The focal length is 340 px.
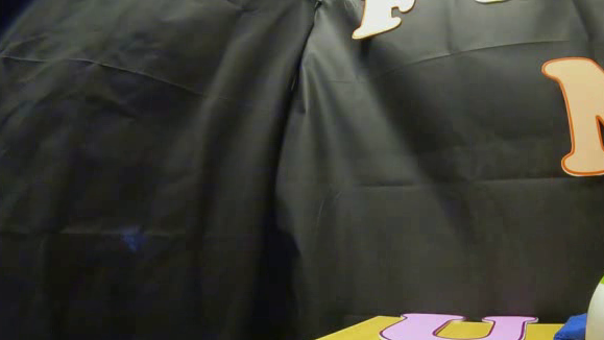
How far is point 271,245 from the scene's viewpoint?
36.70 inches

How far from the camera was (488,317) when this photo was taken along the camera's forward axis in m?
0.616

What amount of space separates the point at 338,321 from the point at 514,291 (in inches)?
18.83

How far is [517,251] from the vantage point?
23.87 inches

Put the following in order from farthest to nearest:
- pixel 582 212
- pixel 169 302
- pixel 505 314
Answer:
pixel 169 302, pixel 505 314, pixel 582 212

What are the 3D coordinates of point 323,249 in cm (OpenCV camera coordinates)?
(5.6, 24.4, 88.4)

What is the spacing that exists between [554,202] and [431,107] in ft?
1.409

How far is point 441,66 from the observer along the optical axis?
85.2 centimetres

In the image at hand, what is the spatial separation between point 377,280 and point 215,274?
427 millimetres

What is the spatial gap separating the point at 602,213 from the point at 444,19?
31.26 inches

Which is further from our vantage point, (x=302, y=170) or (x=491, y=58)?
(x=302, y=170)

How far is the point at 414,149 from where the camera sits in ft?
2.799

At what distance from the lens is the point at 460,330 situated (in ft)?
1.823

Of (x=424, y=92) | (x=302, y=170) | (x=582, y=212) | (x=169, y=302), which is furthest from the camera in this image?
(x=302, y=170)

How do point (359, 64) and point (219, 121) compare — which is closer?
point (219, 121)

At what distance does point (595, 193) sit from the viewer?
19.79 inches

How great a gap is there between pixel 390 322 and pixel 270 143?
67.2 centimetres

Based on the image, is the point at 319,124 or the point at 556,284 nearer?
the point at 556,284

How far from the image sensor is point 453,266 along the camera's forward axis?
0.705 meters

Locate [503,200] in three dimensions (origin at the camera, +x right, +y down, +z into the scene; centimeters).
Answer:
(45.2, 6.5, 65.4)

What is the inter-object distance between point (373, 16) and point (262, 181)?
0.778 m

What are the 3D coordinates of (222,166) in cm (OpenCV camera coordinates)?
(-21.8, -2.0, 90.3)

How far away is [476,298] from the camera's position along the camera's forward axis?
2.129ft
